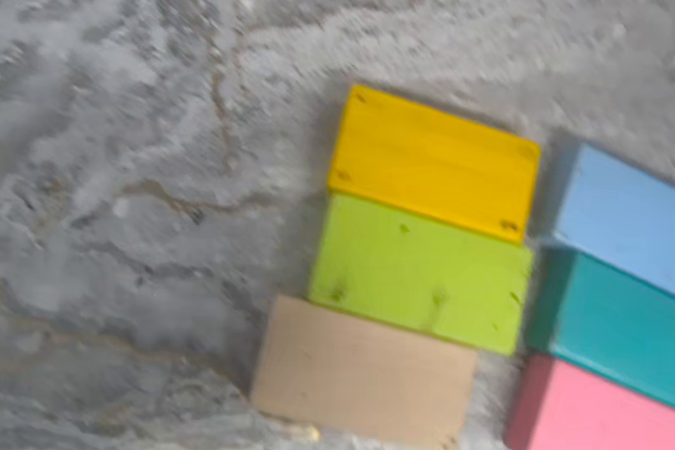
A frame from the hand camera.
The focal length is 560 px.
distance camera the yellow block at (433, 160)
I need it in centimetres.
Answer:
Around 16.0 centimetres.
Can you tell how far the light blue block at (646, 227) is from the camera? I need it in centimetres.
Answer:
The light blue block at (646, 227) sits about 16.9 centimetres away.
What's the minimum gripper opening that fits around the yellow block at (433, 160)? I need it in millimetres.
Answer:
28 millimetres, roughly.
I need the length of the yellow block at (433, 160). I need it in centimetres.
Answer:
About 6.0 centimetres.
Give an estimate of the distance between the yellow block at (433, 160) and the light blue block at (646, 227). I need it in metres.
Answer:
Estimated: 0.069 metres.
